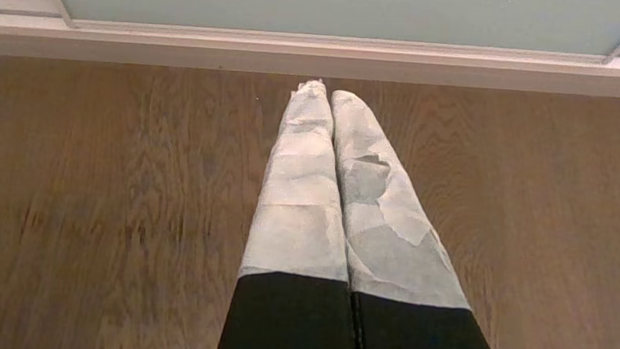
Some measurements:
The difference in camera distance, the spot at pixel (600, 105) minus the spot at pixel (179, 232), is 0.160 meters.
The difference in camera distance, the spot at pixel (263, 87) minus the spot at pixel (118, 310), is 0.138 meters.
The brown wooden floor located at (87, 203) lies at roughly 0.722 meters from the camera.
The estimated depth of the spot at pixel (585, 46) from the camera is 0.773 meters.
Relative to the camera, the spot at pixel (509, 336) sits at a depth of 0.736 meters.
From the viewpoint of this photo, the spot at pixel (571, 198) is 0.820 meters away.
distance from the spot at pixel (600, 105) to the brown wooden floor located at (87, 203) is roughly 0.838 meters
